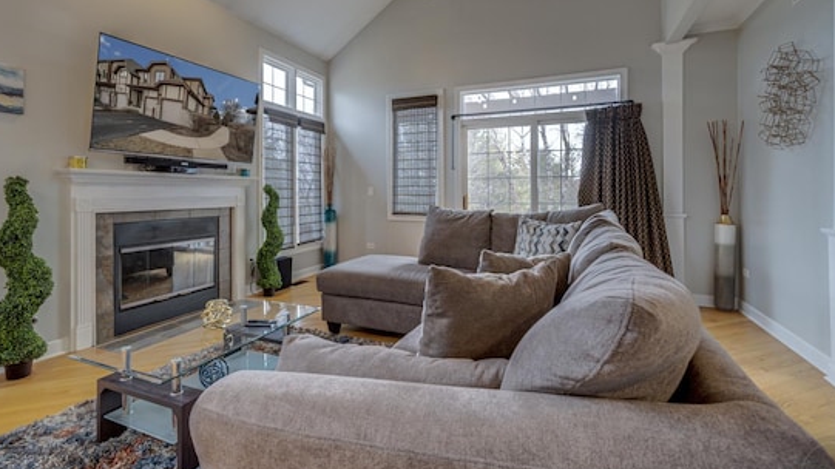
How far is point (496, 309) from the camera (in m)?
1.12
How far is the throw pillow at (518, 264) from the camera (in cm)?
168.7
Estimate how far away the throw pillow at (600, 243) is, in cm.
158.6
